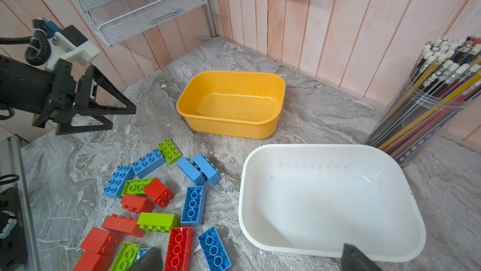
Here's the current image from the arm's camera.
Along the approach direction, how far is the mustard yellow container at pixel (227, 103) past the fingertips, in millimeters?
about 440 millimeters

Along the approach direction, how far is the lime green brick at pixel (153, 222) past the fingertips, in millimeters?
about 168 millimeters

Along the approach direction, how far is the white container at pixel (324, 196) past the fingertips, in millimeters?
about 198 millimeters

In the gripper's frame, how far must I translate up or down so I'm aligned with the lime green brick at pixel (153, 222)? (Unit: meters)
down by 0.151 meters

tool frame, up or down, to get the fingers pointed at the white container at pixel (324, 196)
down

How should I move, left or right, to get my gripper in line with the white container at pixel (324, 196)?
right

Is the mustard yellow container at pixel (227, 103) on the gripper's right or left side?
left

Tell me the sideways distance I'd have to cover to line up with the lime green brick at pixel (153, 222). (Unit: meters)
left by 0.159 meters

